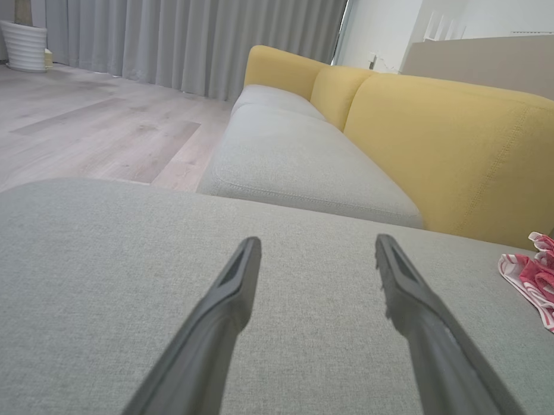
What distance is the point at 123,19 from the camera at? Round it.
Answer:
328 cm.
